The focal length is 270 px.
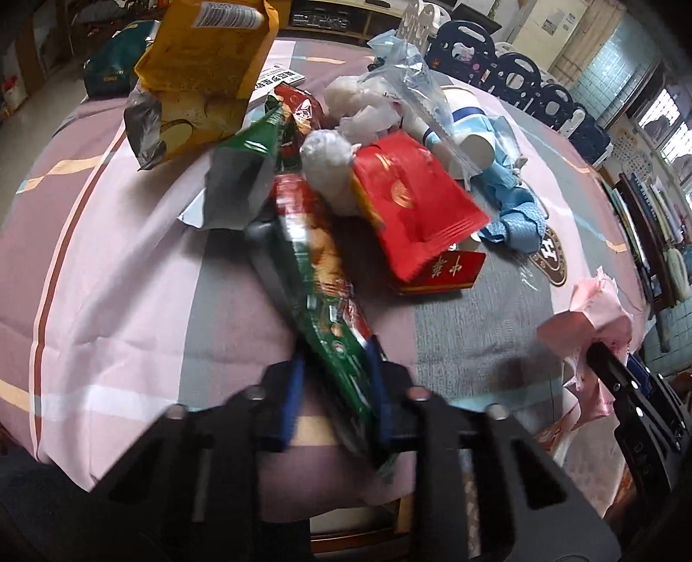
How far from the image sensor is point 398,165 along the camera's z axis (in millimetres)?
112

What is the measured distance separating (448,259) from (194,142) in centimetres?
16.4

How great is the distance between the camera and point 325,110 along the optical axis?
20.9 cm

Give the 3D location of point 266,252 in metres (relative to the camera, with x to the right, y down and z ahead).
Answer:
(-0.032, -0.012, 0.123)

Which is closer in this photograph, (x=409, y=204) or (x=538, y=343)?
(x=409, y=204)

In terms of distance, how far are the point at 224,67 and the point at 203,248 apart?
10.5cm

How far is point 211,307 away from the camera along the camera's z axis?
12.6 cm

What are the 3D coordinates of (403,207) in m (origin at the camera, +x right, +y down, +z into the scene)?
(0.030, -0.030, 0.110)

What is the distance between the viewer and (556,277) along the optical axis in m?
0.193

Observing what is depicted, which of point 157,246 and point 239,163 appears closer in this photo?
point 239,163

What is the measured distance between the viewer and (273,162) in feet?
0.339

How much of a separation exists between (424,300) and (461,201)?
0.063 m

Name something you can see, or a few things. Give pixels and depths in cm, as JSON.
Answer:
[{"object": "yellow chip bag", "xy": [203, 73], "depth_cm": 9.6}, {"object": "red packet", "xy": [415, 203], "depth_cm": 11.2}, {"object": "red box", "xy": [445, 273], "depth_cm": 14.1}, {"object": "long green snack wrapper", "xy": [320, 276], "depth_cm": 10.8}]

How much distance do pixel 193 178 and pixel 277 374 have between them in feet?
0.398

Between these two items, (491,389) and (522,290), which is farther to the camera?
(522,290)

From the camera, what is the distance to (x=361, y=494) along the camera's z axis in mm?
101

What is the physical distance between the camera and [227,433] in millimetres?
59

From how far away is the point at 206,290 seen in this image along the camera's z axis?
12.9 cm
